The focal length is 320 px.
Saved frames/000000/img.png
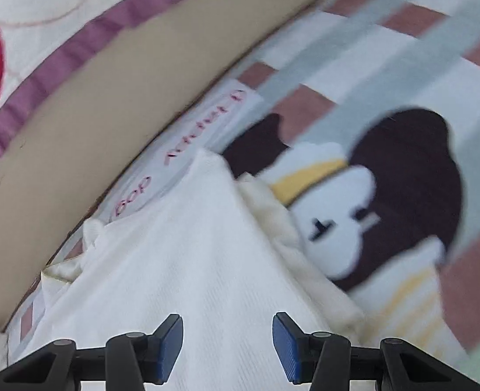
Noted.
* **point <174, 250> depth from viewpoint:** 32.7 centimeters
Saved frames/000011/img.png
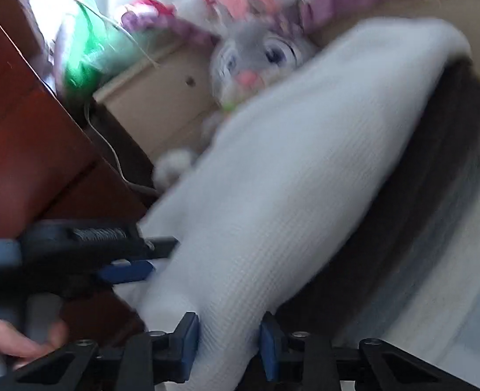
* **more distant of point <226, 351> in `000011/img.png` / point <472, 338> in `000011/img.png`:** Point <472, 338> in `000011/img.png`
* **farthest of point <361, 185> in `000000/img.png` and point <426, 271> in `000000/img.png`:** Point <361, 185> in `000000/img.png`
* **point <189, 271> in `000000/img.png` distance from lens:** 29.9 centimeters
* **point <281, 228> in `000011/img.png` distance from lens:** 13.0 centimeters
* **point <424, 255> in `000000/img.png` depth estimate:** 20.0 centimeters
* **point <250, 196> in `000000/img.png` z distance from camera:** 31.4 centimeters
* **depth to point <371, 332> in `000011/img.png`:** 22.8 centimeters
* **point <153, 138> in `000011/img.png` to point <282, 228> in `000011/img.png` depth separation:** 56.9 centimeters
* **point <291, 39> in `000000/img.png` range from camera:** 45.9 centimeters
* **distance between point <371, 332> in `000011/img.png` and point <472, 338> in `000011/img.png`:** 10.0 centimeters
